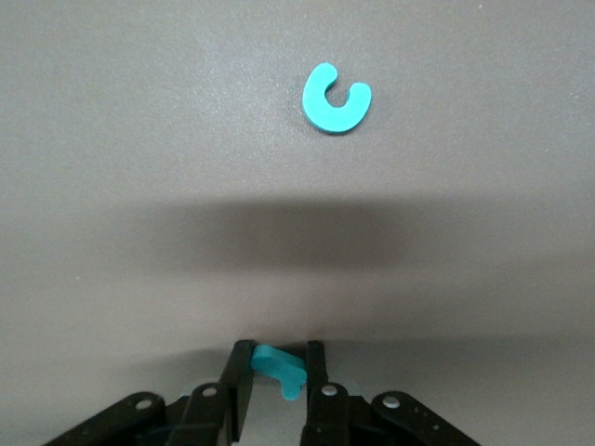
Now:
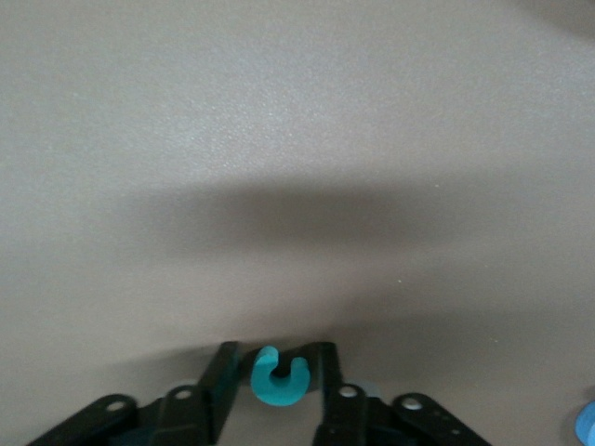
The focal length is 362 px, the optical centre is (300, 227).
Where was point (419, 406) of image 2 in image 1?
on the gripper
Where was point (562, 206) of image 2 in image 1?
out of view
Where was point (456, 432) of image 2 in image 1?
on the gripper
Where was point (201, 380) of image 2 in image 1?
on the gripper
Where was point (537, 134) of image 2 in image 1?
out of view
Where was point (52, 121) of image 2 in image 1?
out of view
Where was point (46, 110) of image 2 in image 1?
out of view
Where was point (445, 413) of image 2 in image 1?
on the gripper
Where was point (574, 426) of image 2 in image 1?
out of view
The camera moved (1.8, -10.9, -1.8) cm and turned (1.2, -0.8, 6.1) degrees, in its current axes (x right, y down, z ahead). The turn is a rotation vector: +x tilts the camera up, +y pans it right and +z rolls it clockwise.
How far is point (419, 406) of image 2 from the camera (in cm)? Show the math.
In image 1: it moves with the camera, so can't triangulate
Depth ≈ 10.6 cm
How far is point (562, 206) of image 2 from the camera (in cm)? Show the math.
In image 1: out of view, so can't triangulate
Depth ≈ 15.0 cm
